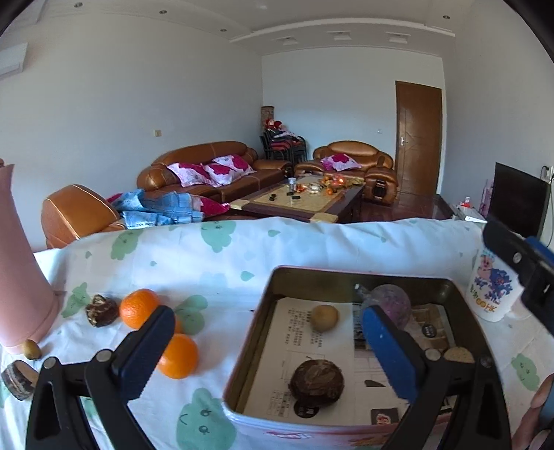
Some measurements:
Q1. How far back from the lens is the small yellow-brown fruit at (324,317) (feet)? Use a full sentence.
A1. The depth at the small yellow-brown fruit at (324,317) is 0.6 ft.

Q2. What's nearer the camera in this picture, the dark brown fruit at (317,382) or the round purple fruit at (390,306)? Use a full sentence.
A2. In the depth comparison of the dark brown fruit at (317,382) and the round purple fruit at (390,306), the closer one is the dark brown fruit.

Q3. Determine whether pixel (381,73) is positioned at a distance of less than 20 ft from the camera. True or false?
A3. True.

